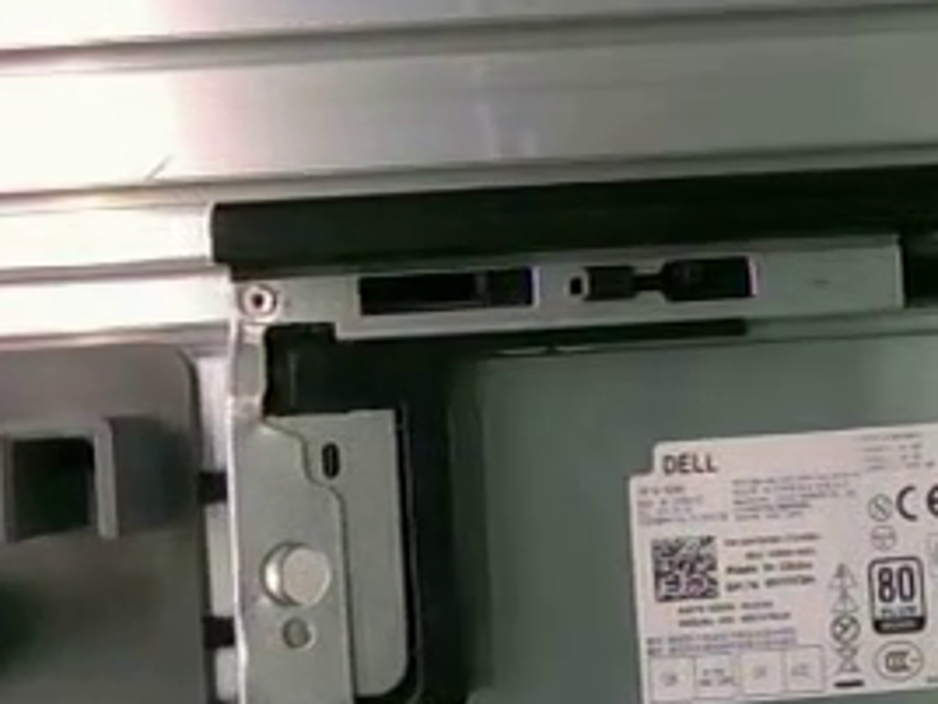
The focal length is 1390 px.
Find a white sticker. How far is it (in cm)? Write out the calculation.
Location: (887, 558)
Edges: (862, 432), (881, 690)
Span in the image = sqrt((881 - 862)^2 + (690 - 432)^2) = 259 px
Actual span ≈ 4.2 cm
Distance from the camera = focal length * actual span / span in the image = 1390 * 4.2 / 259 = 22.5 cm
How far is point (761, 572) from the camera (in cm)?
22.3
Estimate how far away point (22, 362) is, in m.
0.373
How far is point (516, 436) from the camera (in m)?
0.222
